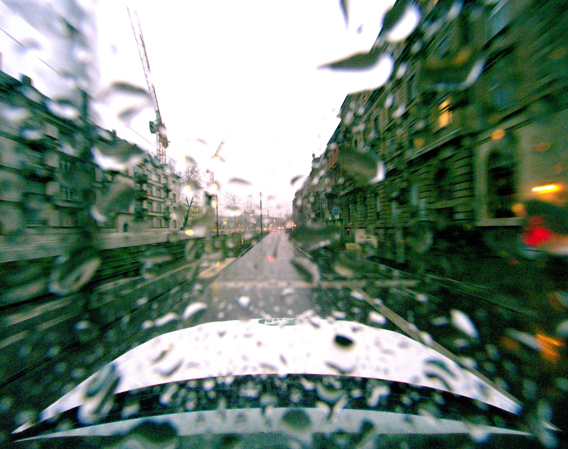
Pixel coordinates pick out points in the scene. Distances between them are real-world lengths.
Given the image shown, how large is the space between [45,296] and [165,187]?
181 ft

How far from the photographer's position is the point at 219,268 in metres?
9.26

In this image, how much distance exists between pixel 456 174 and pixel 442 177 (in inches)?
75.7

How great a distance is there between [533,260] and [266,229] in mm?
47214

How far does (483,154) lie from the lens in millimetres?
12681

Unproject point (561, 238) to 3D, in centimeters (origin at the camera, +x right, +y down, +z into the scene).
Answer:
(983, 50, 900)

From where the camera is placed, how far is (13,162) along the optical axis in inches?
873

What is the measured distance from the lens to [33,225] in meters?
24.0

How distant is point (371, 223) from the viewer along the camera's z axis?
2719 centimetres

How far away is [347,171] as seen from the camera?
63.9 feet

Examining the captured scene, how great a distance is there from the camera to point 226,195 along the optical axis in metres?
19.5

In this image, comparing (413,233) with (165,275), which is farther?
(413,233)

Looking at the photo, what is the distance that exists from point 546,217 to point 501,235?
2.73m

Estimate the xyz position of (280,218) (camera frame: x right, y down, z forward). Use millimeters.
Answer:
(-1172, -1682, 65271)

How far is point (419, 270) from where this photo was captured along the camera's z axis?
339 inches

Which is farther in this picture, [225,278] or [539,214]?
[539,214]

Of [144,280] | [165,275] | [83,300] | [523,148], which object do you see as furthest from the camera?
[523,148]

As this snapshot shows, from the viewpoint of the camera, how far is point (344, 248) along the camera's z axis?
57.8 feet

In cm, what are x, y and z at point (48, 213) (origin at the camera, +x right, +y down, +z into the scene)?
(-2597, -120, 2554)

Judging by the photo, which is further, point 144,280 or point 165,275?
point 165,275

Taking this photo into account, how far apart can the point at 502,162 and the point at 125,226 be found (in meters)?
46.0

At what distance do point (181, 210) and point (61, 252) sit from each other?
54.5 metres

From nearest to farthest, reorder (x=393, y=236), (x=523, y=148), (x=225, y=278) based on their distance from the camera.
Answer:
(x=225, y=278), (x=523, y=148), (x=393, y=236)
